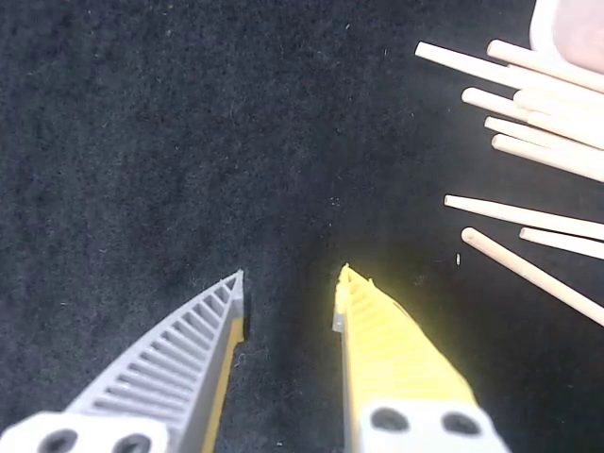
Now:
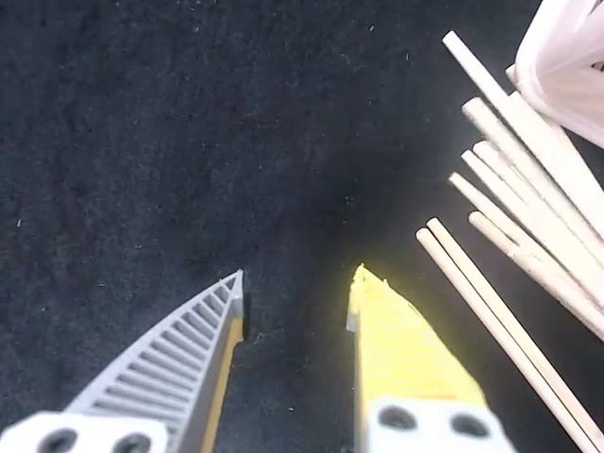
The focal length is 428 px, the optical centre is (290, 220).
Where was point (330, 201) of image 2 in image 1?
[314, 202]
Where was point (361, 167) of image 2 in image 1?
[345, 165]
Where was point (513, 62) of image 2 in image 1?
moved
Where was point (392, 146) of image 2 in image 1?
[376, 143]
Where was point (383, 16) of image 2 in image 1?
[358, 14]
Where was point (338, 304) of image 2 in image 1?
[328, 317]
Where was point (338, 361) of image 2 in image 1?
[331, 385]
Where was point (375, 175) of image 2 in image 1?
[360, 173]
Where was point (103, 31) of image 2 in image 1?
[73, 38]
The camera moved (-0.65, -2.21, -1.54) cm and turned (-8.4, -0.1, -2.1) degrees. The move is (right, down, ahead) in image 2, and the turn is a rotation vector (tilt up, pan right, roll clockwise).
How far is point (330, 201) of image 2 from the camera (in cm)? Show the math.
Same point in image 1: (314, 202)
Lens distortion: small
Without the rotation = (314, 202) rotated by (8.4, 0.1, 2.1) degrees = (317, 139)
Parallax in y = 139 - 201 = -62 px
Pixels from centre = 139 - 220 = -81 px
Depth = (focal length * move down - pixels from centre * move ahead) / parallax = (428 * (-2.21) - (-81) * (-1.54)) / (-62) = (-945.88 - 124.74) / (-62) = -1070.62 / (-62) = 17.3 cm
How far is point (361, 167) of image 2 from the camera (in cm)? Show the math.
Same point in image 1: (345, 165)
Lens distortion: small
Without the rotation = (345, 165) rotated by (8.4, 0.1, 2.1) degrees = (351, 102)
Parallax in y = 102 - 167 = -65 px
Pixels from centre = 102 - 220 = -118 px
Depth = (focal length * move down - pixels from centre * move ahead) / parallax = (428 * (-2.21) - (-118) * (-1.54)) / (-65) = (-945.88 - 181.72) / (-65) = -1127.6 / (-65) = 17.3 cm
